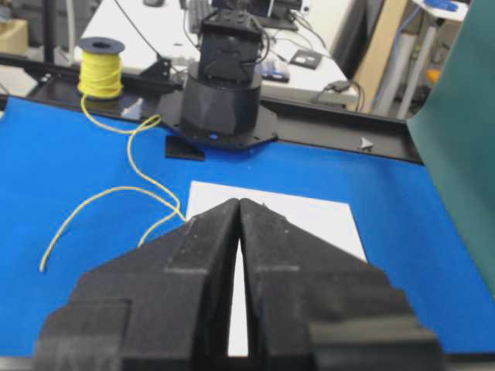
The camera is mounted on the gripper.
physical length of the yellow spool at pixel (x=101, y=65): 10.9 cm
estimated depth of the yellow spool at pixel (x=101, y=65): 83.8 cm
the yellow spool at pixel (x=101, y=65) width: 6.8 cm
